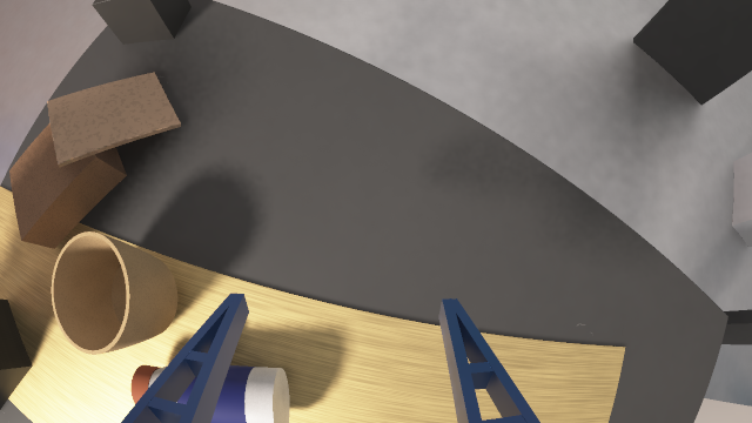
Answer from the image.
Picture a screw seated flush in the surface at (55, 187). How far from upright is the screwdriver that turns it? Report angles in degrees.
About 1 degree.
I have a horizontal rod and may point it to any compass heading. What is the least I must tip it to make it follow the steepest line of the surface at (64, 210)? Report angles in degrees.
About 90 degrees.
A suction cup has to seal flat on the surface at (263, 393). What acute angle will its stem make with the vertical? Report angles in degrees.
About 34 degrees.
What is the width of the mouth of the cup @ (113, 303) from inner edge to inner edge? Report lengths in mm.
About 63 mm.
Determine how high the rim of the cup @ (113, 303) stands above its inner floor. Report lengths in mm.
About 55 mm.
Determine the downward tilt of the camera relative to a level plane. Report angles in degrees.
About 76 degrees.
